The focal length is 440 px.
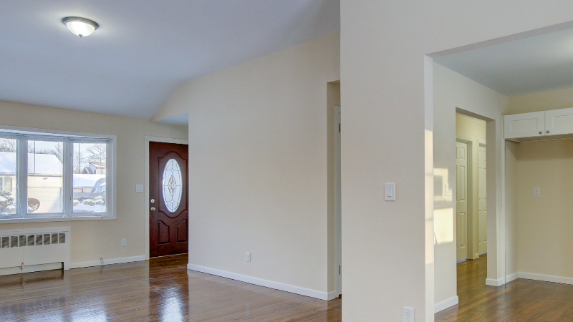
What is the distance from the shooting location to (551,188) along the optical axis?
18.3ft

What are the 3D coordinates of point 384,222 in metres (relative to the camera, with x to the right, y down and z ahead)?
(0.68, 0.43, 3.07)

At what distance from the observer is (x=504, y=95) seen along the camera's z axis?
18.8 feet

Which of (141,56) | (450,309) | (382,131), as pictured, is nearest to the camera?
(382,131)

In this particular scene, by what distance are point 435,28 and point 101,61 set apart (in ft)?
13.0

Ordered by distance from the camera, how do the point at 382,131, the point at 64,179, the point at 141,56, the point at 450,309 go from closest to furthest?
the point at 382,131, the point at 450,309, the point at 141,56, the point at 64,179

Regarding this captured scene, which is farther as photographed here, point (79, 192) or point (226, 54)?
point (79, 192)

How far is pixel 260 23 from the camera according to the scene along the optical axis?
434 cm

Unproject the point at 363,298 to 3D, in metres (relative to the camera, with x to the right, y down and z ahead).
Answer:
(0.55, 1.00, 3.17)

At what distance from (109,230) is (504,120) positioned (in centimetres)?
585

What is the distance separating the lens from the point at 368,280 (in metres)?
3.15

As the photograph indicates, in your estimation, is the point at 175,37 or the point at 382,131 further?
the point at 175,37

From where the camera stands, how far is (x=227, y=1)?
3.82 metres

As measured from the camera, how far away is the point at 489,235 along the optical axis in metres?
5.45

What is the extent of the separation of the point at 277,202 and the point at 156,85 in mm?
2599

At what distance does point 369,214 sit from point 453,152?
6.61 feet

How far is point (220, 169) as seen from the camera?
591cm

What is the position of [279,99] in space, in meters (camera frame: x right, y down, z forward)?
(-0.08, -0.71, 5.15)

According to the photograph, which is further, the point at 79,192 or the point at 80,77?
the point at 79,192

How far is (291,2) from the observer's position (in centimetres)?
387

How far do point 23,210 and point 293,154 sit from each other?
4.09 meters

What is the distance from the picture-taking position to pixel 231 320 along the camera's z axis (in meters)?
3.86

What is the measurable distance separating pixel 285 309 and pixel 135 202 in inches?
153
